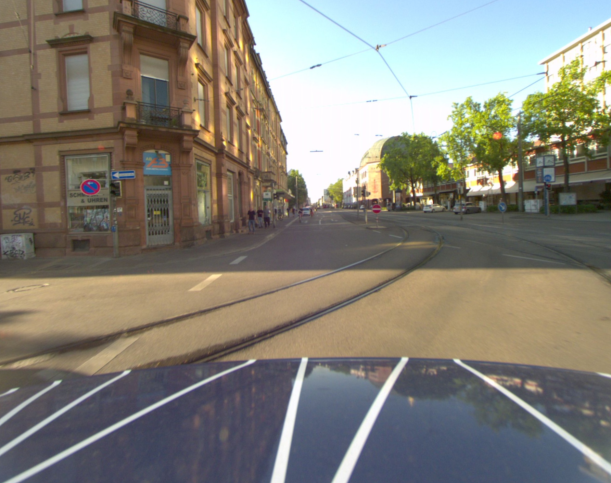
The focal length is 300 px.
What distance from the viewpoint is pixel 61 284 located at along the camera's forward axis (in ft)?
27.1

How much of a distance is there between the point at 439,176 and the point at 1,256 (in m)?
58.7

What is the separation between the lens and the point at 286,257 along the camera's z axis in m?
10.2

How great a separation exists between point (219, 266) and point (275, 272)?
92.5 inches

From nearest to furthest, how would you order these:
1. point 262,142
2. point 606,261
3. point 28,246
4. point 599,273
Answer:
1. point 599,273
2. point 606,261
3. point 28,246
4. point 262,142

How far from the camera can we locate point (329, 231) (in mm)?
21438

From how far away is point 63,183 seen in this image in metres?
11.5

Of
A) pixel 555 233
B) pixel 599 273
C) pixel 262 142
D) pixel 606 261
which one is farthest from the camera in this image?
pixel 262 142

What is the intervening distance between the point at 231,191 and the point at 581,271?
16.5m

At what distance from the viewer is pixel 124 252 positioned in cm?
1129

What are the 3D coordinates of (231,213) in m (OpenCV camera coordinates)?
(-4.78, -1.82, 18.77)

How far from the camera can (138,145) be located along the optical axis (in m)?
11.2

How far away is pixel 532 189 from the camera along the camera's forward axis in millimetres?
36499

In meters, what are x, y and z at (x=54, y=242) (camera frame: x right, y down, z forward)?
(-9.93, 0.00, 11.69)

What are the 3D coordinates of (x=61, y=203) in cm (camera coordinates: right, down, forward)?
(-963, -152, 1153)

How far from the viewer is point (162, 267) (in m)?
9.92

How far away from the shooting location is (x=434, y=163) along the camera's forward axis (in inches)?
2164

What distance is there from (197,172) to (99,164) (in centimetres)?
420

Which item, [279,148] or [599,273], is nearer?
[599,273]

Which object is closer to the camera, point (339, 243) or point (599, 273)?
point (599, 273)

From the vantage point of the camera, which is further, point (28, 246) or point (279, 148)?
point (279, 148)

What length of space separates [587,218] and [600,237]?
48.7 feet

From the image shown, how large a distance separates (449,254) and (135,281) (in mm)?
9433
